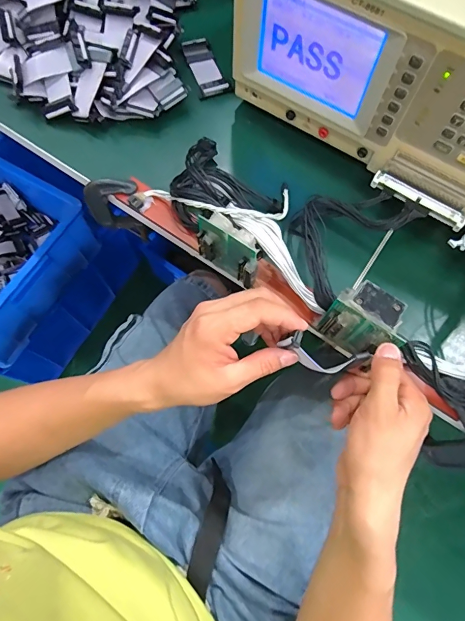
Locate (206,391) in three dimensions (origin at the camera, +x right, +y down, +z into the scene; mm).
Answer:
(-21, 66, 318)

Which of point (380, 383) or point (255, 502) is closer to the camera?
point (380, 383)

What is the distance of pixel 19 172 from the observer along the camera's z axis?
2.907 feet

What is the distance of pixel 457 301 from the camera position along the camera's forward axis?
409mm

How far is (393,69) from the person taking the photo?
1.090 feet

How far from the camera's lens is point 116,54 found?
1.482 feet

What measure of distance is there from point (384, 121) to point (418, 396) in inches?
10.30

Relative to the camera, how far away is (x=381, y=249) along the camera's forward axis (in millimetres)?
426

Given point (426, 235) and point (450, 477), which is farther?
point (450, 477)

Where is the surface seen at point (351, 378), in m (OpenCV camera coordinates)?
(0.109, 0.062, 0.356)

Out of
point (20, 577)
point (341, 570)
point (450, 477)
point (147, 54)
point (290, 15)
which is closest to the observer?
point (20, 577)

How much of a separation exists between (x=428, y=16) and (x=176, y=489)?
0.517 m

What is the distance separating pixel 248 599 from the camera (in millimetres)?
392

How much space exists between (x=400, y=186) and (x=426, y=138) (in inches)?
1.92

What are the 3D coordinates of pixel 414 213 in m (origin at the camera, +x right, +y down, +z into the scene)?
(0.184, -0.098, 0.390)

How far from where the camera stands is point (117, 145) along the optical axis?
484 millimetres

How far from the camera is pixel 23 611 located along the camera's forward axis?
24.4cm

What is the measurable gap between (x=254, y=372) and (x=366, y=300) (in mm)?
109

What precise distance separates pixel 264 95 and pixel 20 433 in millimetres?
440

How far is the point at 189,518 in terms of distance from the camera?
415 millimetres

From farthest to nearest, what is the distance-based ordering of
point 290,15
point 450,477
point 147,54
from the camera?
point 450,477 > point 147,54 > point 290,15

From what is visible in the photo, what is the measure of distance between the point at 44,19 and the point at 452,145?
0.493 m

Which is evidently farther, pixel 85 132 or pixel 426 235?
pixel 85 132
